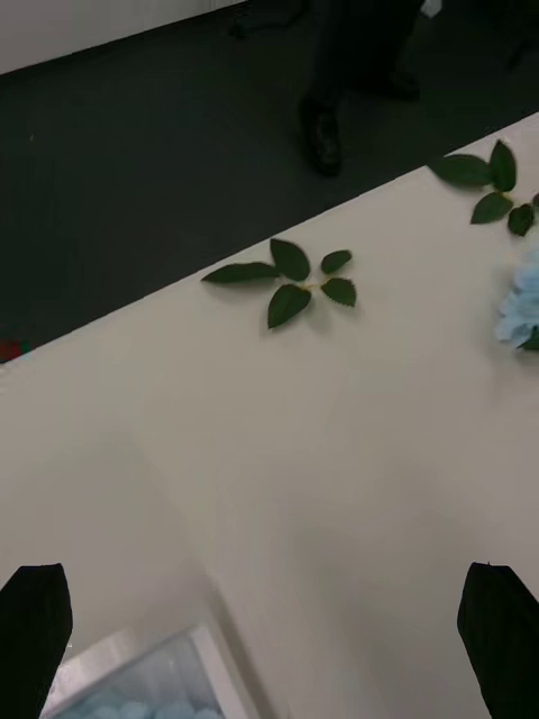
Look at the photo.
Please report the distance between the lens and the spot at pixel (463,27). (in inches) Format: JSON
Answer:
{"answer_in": 73.0}
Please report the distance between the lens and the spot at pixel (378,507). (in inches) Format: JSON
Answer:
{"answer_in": 14.2}
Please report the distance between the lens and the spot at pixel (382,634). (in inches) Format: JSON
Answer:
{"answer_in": 12.8}
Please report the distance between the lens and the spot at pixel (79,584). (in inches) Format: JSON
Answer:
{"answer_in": 12.7}
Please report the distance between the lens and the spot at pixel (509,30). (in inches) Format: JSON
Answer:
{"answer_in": 73.5}
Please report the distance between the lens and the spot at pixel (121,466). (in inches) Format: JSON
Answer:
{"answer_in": 14.1}
